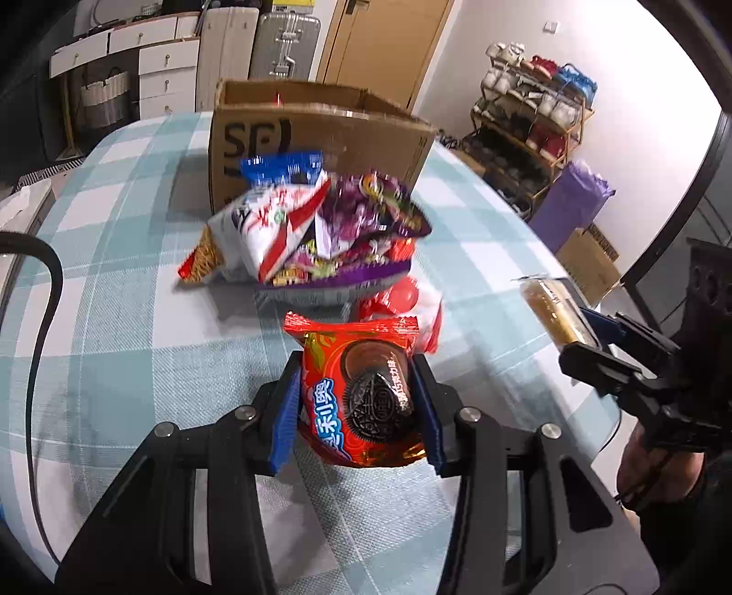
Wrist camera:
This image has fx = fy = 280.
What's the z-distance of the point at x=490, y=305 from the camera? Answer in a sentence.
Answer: The camera sees the point at x=490, y=305 at a depth of 10.7 in.
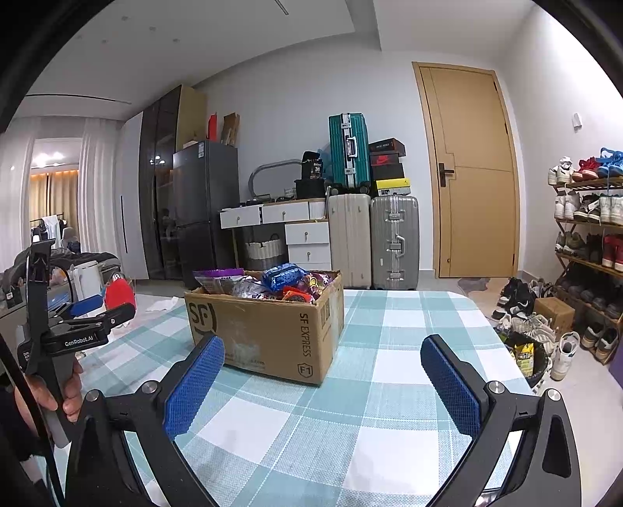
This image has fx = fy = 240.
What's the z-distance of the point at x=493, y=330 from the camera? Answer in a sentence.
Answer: The camera sees the point at x=493, y=330 at a depth of 13.5 in.
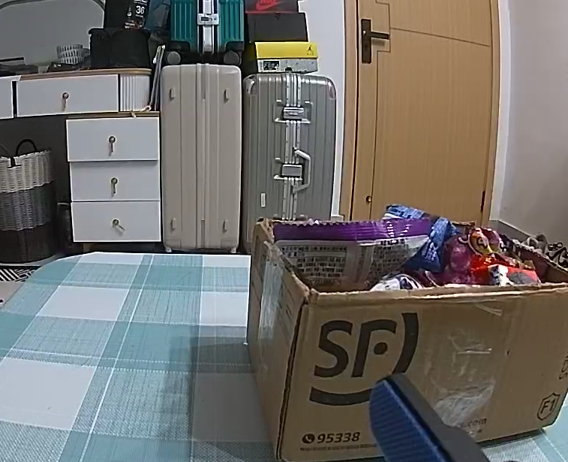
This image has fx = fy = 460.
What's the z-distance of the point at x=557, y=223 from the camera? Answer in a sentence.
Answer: The camera sees the point at x=557, y=223 at a depth of 98.3 in.
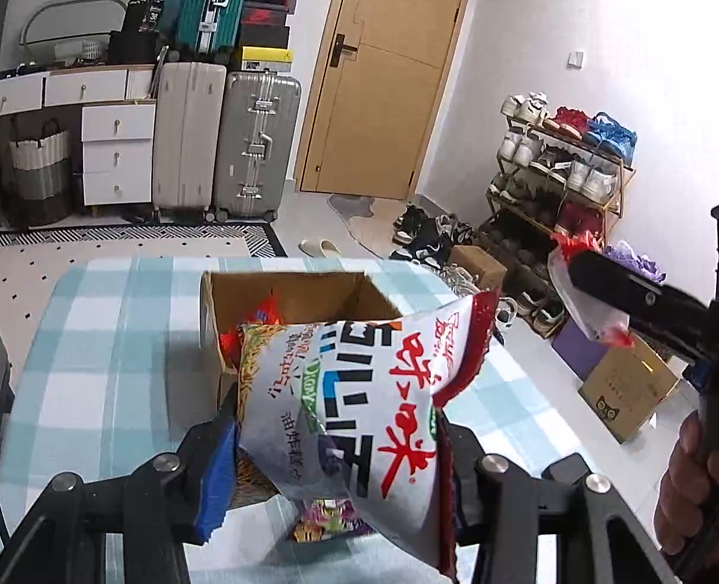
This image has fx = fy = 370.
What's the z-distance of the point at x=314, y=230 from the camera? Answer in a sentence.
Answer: The camera sees the point at x=314, y=230 at a depth of 89.0 in.
